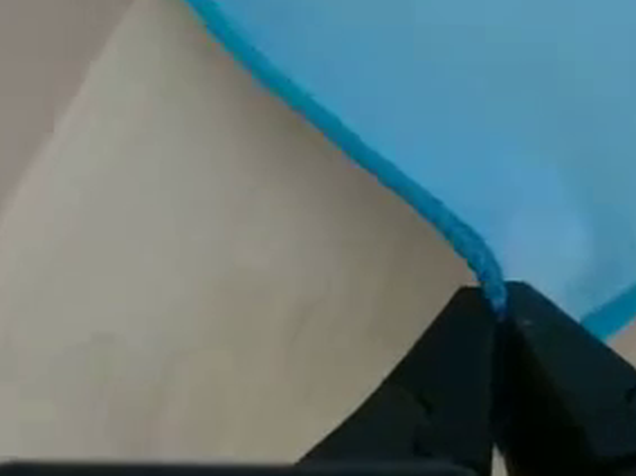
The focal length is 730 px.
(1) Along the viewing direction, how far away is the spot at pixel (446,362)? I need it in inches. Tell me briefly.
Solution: Somewhere near 2.9 inches.
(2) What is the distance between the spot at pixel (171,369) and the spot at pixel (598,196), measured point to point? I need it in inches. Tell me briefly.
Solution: Somewhere around 4.1 inches.
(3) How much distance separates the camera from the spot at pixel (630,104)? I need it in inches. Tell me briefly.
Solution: Depth: 6.6 inches.
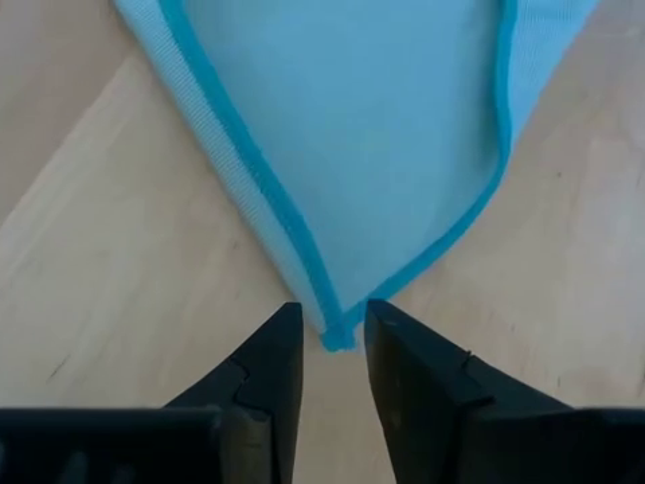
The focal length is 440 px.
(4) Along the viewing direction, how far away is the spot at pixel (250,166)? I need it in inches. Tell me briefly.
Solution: Somewhere near 5.8 inches.
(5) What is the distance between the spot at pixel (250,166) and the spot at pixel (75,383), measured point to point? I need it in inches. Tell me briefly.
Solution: Somewhere around 3.5 inches.
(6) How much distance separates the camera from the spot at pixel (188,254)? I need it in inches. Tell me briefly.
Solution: Depth: 5.7 inches.
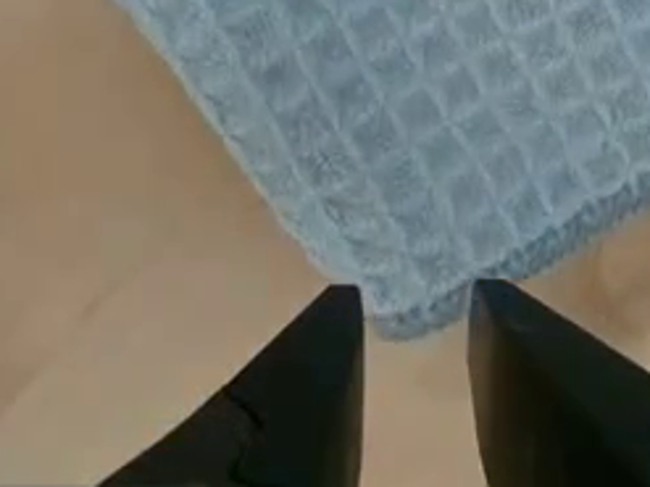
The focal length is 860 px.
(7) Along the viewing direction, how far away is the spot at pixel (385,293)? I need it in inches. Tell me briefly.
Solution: Somewhere near 5.5 inches.
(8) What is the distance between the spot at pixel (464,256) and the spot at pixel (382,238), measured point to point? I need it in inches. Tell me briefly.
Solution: Somewhere around 0.6 inches.
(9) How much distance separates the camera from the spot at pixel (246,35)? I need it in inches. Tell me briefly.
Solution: Depth: 4.8 inches.
